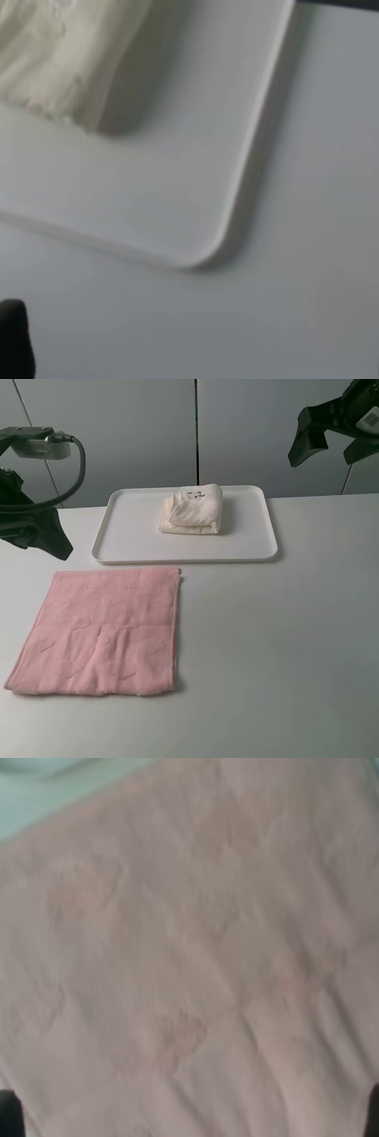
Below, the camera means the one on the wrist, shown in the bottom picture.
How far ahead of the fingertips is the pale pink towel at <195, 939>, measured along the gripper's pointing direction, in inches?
4.8

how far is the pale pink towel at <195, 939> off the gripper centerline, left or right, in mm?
right by 11

